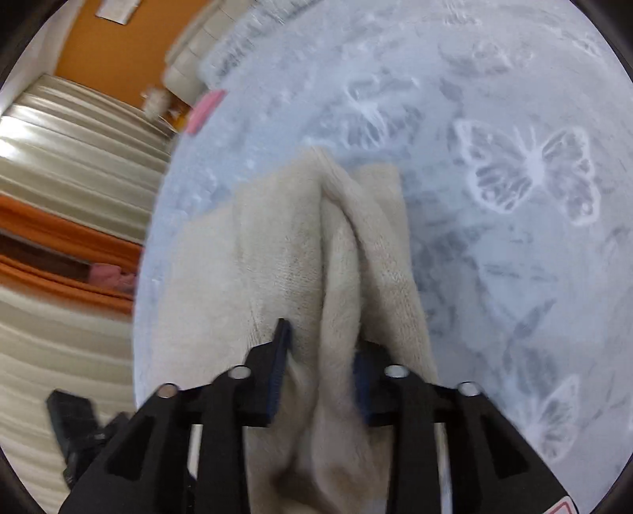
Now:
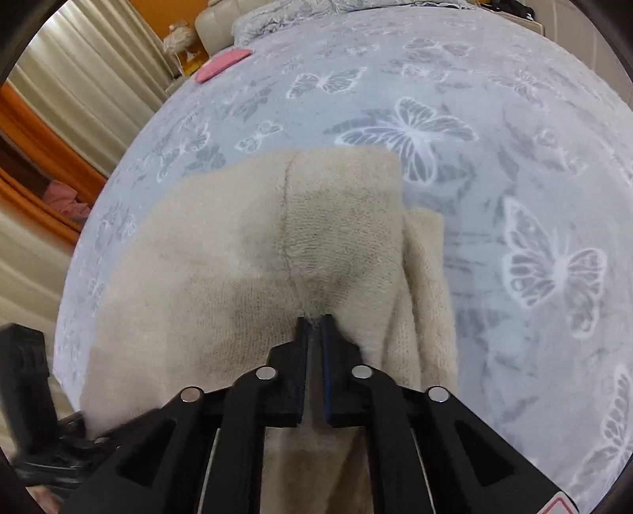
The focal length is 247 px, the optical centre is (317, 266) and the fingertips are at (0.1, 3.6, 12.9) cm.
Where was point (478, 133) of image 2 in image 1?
[418, 77]
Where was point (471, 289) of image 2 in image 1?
[443, 215]
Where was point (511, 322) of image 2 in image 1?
[493, 231]
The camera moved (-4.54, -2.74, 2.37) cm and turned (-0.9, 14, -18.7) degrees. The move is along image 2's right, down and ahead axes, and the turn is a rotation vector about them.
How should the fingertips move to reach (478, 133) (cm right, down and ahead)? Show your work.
Same point in image 1: (418, 77)
Lens distortion: significant, but it mostly cancels in the depth
Without the rotation = (418, 77) rotated by (0.9, -14, 18.7) degrees = (404, 118)
Parallax in x = 404 − 478 = -74 px
Pixels from centre = 404 − 317 = 87 px
Depth = (focal length × move right − pixels from centre × move ahead) / parallax = (247 × (-4.54) − 87 × 2.37) / (-74) = (-1121.38 − 206.19) / (-74) = -1327.57 / (-74) = 17.9 cm
Right of the camera ≈ 16.1 cm
Down from the camera ≈ -13.3 cm
From the fingertips = (right, down, depth) − fingertips = (16.1, -13.3, 17.9) − (0.1, 3.6, 12.9) = (16.0, -16.9, 5.0) cm
Would the fingertips close on that exact spot? no
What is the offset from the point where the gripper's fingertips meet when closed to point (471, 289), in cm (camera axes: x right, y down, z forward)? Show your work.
Same point in image 1: (443, 215)
Lens distortion: too large to triangulate
Depth ≈ 13.1 cm
Right of the camera ≈ 9.5 cm
Down from the camera ≈ 1.4 cm
From the fingertips = (right, down, depth) − fingertips = (9.5, 1.4, 13.1) − (0.1, 3.6, 12.9) = (9.4, -2.2, 0.2) cm
Would the fingertips close on that exact spot? no
